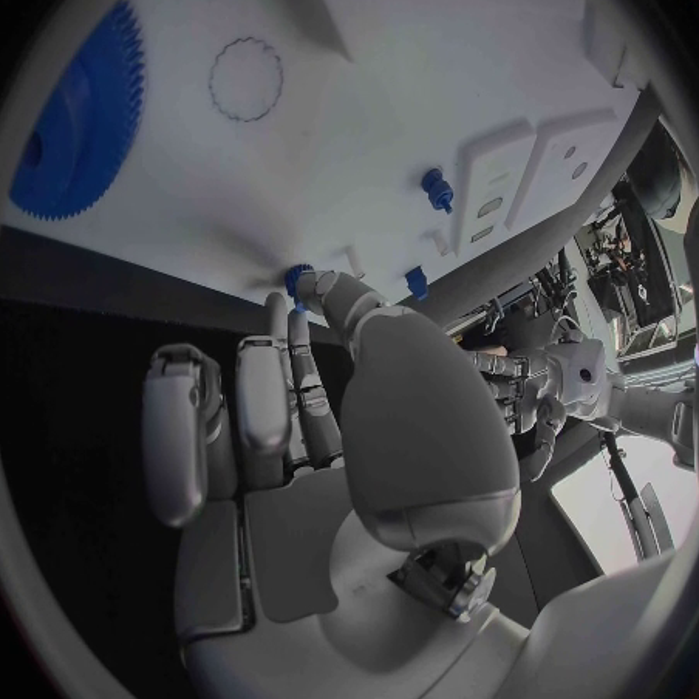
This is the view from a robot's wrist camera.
Measured from the camera, the closer of the spot at pixel (206, 252) and the spot at pixel (521, 243) is the spot at pixel (206, 252).
The real-world distance between the spot at pixel (521, 243) and the spot at pixel (325, 166) is approximately three hundred forty-nine millimetres.
Comparing the spot at pixel (521, 381) and the spot at pixel (190, 214), the smaller distance from the camera belongs to the spot at pixel (190, 214).
From the viewpoint of this photo, the spot at pixel (325, 166) is seventy-seven millimetres away.
The spot at pixel (217, 220) is at a depth of seventy-six millimetres.
Judging by eye, the spot at pixel (296, 215) is ninety-five millimetres from the camera.
